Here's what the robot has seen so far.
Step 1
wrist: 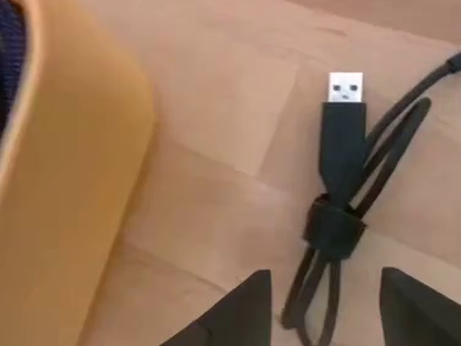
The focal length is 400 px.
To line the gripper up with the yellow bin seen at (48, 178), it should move 7.3 centimeters to the left and 2.9 centimeters up.
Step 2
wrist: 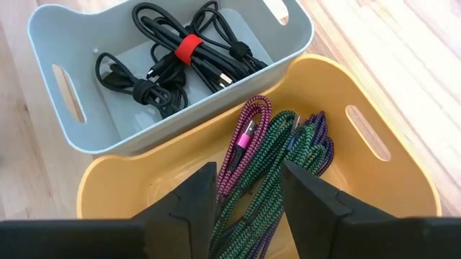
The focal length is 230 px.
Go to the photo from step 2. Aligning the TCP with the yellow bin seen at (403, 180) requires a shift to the right.
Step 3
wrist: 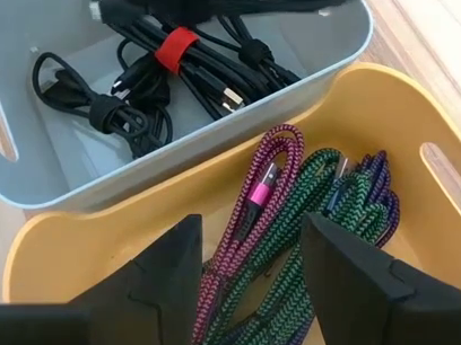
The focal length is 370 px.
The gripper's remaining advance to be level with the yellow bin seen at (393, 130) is 8.6 centimeters.
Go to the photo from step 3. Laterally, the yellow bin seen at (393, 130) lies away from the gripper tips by 7.8 centimeters to the right.
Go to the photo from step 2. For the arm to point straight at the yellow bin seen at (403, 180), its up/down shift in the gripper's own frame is 3.1 centimeters down.
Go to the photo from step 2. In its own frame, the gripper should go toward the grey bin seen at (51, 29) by 15.7 centimeters to the left and 6.7 centimeters up.
